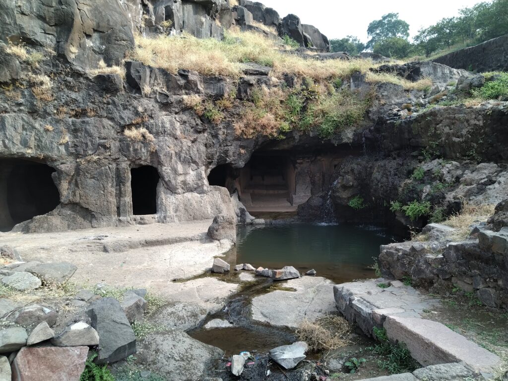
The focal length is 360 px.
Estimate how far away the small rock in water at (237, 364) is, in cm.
447.9
